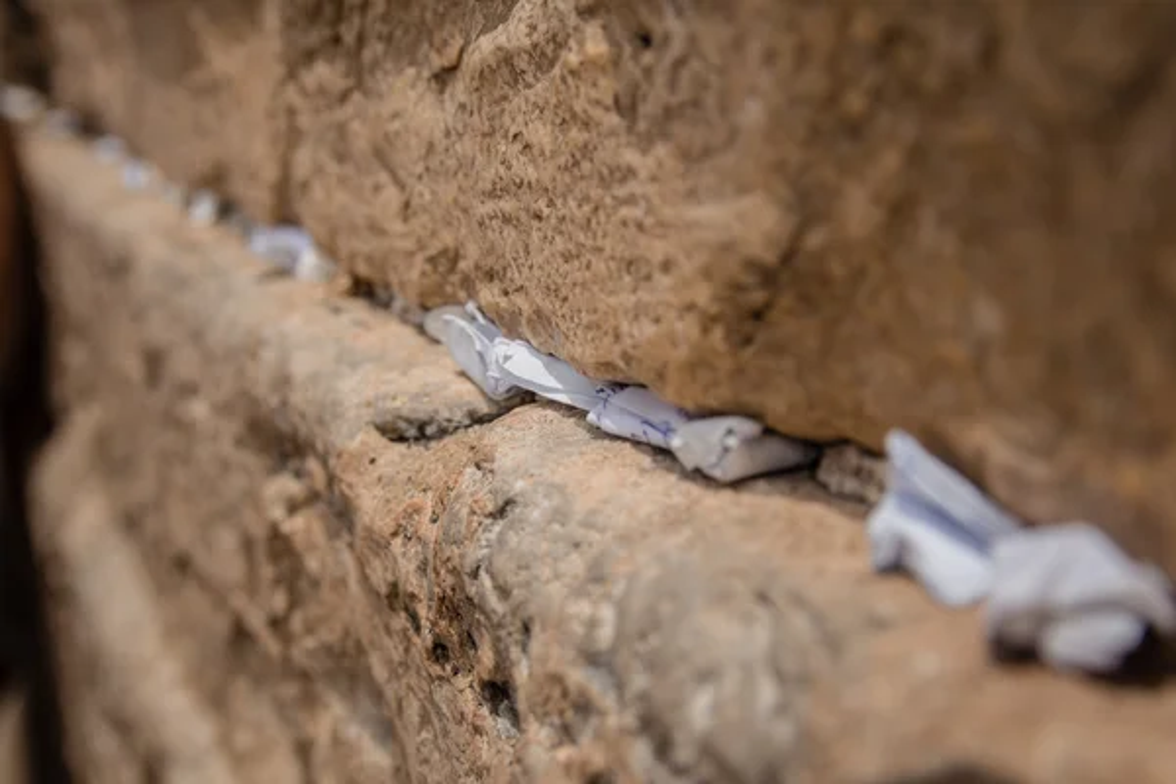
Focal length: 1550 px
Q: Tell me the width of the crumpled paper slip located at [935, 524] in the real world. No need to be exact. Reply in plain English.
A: Best guess: 1 inch.
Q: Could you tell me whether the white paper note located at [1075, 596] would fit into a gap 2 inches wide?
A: yes
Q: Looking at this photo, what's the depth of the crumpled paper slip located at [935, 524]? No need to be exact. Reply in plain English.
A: I'd say 12 inches.
